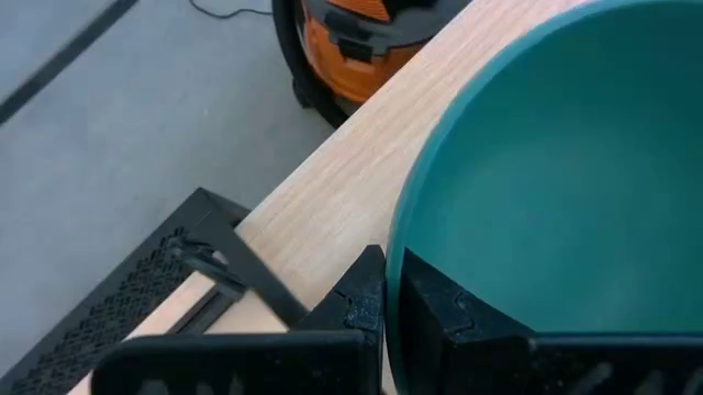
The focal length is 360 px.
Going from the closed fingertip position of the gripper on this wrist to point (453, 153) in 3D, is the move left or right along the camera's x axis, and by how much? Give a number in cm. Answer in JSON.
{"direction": "right", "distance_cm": 2.1}

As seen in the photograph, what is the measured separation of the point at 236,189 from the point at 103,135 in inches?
21.85

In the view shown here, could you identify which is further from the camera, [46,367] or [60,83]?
[60,83]

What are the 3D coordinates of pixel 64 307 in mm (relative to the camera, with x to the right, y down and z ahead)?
(-959, 353, 1160)

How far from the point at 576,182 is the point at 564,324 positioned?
0.054 meters

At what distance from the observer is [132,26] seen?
136.2 cm

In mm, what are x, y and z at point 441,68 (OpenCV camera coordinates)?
(46, -71, 190)

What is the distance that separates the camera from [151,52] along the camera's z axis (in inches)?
52.52

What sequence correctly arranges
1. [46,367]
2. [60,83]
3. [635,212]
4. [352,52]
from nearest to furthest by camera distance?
1. [635,212]
2. [46,367]
3. [352,52]
4. [60,83]

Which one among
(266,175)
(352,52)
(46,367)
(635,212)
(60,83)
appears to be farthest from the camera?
(60,83)

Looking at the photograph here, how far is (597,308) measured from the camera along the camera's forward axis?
137 mm

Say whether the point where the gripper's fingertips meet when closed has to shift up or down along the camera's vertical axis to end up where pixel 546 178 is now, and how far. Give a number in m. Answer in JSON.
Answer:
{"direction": "up", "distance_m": 0.027}

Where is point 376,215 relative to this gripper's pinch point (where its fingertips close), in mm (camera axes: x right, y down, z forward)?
(1, -12, 67)

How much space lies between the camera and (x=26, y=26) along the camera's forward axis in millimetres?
1392

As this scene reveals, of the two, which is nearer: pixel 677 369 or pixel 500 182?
pixel 677 369

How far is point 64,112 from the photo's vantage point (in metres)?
1.307

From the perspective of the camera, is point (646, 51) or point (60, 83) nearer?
point (646, 51)

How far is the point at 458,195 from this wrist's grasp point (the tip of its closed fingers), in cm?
3.4

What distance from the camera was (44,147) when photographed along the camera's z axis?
50.49 inches

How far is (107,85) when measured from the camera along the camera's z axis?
1.318 m

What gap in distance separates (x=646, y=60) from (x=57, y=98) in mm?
1743

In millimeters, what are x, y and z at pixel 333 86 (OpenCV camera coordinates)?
(-61, -333, 1028)

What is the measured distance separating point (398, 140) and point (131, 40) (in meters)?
1.575

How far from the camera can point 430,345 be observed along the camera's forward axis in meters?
0.067

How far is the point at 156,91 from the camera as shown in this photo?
1.298m

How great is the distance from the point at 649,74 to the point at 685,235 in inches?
2.47

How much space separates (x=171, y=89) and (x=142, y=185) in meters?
0.371
